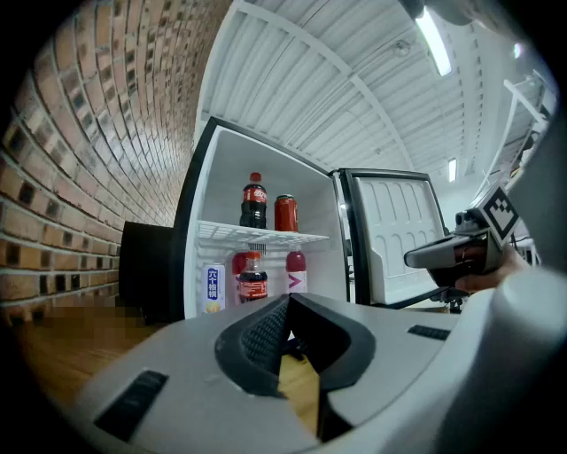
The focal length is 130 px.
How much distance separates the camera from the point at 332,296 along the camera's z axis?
0.37 meters

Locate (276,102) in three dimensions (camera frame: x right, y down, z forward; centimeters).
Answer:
(-10.3, -157.0, 133.9)

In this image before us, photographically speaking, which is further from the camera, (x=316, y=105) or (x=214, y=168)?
(x=316, y=105)

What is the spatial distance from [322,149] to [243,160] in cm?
232.5

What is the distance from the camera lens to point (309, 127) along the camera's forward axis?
1722 millimetres

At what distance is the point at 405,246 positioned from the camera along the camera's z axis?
335mm

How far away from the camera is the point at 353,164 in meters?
2.51

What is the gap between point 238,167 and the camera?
0.34m

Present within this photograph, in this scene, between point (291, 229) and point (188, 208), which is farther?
point (291, 229)

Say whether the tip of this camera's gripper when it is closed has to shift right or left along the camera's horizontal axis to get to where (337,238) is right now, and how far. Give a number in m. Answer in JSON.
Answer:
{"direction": "right", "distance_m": 0.150}

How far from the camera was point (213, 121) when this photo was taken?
218 millimetres

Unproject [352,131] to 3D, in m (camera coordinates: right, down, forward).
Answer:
(1.081, -1.519, 1.758)

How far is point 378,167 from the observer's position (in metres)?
2.53

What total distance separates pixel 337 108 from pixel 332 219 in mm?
1939

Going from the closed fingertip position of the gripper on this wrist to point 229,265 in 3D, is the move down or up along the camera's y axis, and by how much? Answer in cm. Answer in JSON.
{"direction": "down", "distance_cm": 6.3}

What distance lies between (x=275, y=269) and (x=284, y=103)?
193.9 cm

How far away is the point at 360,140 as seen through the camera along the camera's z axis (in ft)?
6.27

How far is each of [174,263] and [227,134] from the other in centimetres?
26.6

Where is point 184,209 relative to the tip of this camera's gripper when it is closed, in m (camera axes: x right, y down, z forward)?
(-0.151, -0.077, 0.054)

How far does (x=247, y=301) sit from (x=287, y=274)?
17.0 cm

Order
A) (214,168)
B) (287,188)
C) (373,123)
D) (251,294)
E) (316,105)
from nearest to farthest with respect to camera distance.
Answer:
(251,294)
(214,168)
(287,188)
(316,105)
(373,123)

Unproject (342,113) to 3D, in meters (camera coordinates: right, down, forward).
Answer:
(0.806, -1.574, 1.467)

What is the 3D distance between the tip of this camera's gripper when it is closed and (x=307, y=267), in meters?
0.37

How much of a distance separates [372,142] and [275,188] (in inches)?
101.25

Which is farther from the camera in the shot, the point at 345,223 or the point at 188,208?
the point at 345,223

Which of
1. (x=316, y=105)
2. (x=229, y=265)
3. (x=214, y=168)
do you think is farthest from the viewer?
(x=316, y=105)

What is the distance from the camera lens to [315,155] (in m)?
2.31
